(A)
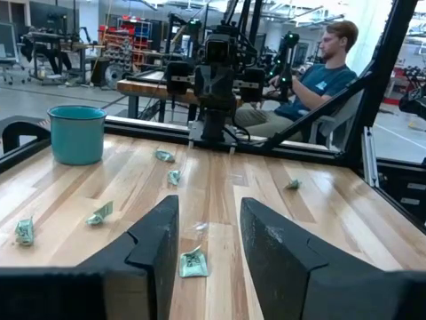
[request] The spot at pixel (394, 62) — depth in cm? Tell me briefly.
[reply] 68.7 centimetres or so.
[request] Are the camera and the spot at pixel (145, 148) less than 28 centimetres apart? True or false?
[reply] false
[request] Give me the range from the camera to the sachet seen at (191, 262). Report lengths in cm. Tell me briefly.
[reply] Estimated at 34.5 centimetres.
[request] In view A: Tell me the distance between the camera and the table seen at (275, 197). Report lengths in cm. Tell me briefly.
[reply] Close to 54.8 centimetres.
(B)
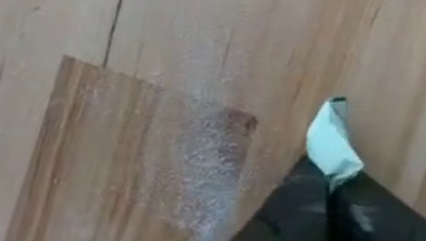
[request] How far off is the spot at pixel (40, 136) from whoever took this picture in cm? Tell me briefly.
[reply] Maybe 10.3 centimetres.
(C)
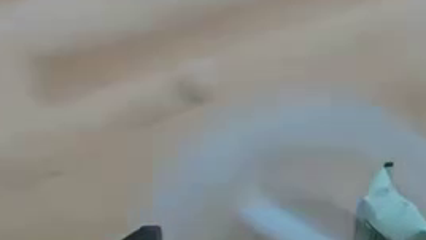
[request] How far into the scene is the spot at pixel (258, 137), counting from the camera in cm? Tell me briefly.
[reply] 22.0 centimetres.
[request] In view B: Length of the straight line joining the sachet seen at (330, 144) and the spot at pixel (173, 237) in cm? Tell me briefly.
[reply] About 4.0 centimetres, straight-line.
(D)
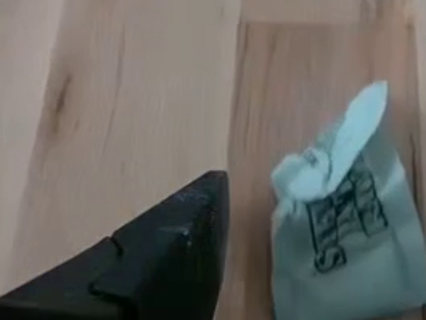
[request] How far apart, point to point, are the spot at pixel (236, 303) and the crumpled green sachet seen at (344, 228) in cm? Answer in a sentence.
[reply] I'd say 2.7 centimetres.
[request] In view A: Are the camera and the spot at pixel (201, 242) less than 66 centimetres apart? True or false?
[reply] true
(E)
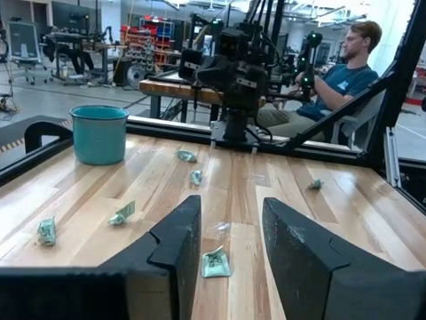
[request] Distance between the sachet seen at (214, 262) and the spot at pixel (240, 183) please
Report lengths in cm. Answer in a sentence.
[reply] I get 23.6 centimetres.
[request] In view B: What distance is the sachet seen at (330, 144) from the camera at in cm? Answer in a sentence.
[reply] Its depth is about 9.9 centimetres.
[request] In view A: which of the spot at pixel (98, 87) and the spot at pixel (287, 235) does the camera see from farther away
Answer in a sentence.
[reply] The spot at pixel (98, 87) lies farther out.
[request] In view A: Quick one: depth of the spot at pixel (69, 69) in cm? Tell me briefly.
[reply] Approximately 511.8 centimetres.
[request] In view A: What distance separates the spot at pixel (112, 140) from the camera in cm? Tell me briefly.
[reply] Somewhere near 70.6 centimetres.
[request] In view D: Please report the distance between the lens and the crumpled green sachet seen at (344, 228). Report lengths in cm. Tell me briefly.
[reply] Somewhere near 10.8 centimetres.
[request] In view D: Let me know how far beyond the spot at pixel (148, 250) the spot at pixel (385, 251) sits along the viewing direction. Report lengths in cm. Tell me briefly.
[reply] 3.4 centimetres.
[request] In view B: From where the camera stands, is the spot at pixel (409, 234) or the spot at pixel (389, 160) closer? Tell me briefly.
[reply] The spot at pixel (409, 234).
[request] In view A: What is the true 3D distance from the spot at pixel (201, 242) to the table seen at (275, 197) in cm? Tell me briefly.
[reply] approx 21.1 centimetres
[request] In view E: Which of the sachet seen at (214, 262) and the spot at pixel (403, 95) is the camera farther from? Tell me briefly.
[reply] The spot at pixel (403, 95), by depth.
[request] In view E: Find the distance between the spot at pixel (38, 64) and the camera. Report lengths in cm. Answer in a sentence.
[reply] It's roughly 502.5 centimetres from the lens.
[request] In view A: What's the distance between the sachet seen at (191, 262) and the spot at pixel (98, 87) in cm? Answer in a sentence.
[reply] The distance is about 544.2 centimetres.
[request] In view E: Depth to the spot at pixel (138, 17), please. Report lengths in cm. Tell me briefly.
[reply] Estimated at 473.5 centimetres.
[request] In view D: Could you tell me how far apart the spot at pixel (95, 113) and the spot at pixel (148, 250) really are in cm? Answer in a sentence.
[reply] It's about 6.0 centimetres.
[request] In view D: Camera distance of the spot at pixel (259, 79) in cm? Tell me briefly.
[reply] Looks like 12.4 centimetres.
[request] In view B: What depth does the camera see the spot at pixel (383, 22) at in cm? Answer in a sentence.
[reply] Its depth is about 10.3 centimetres.
